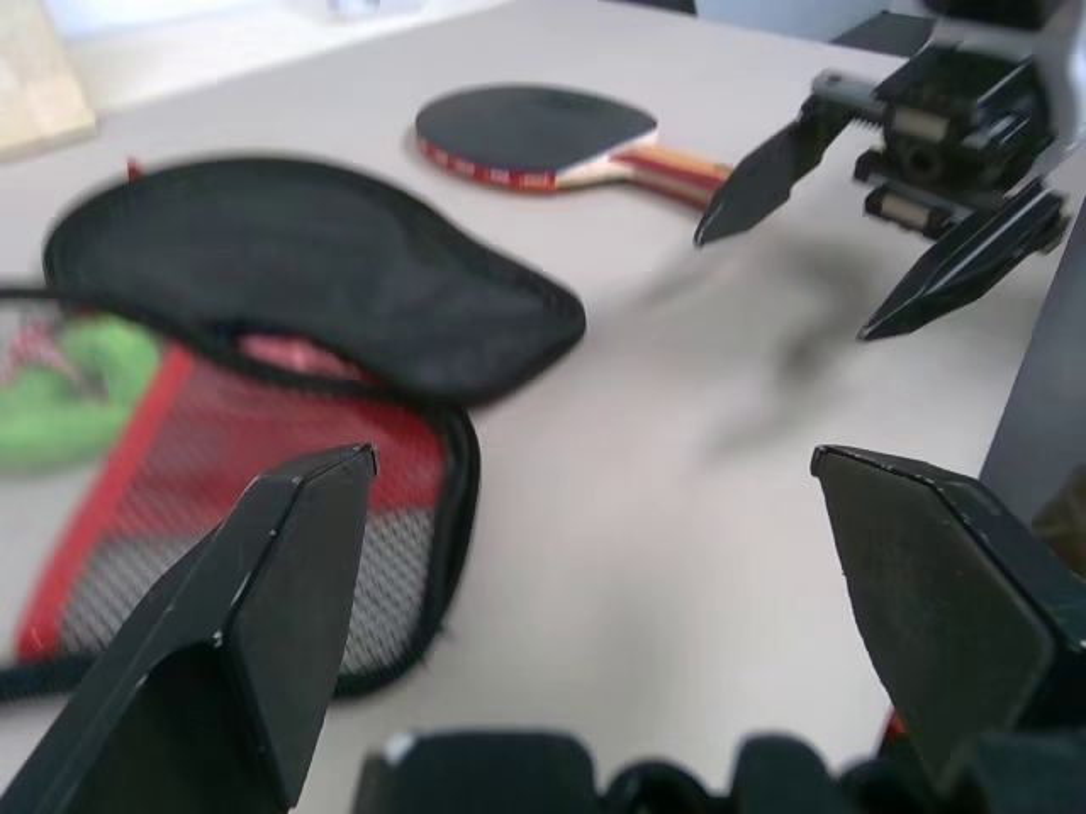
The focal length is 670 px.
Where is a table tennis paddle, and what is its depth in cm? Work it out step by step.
Position in the image: (518, 136)
Edges: (417, 126), (672, 151)
Span in pixels = sqrt((672 - 417)^2 + (151 - 126)^2) = 256 px
Actual span: about 16.5 cm
Distance = focal length * actual span / span in pixels = 670 * 16.5 / 256 = 43.2 cm
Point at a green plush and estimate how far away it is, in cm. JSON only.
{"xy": [55, 424], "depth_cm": 23.7}
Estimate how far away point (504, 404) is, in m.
0.258
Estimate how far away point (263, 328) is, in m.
0.272
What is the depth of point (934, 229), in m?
0.240
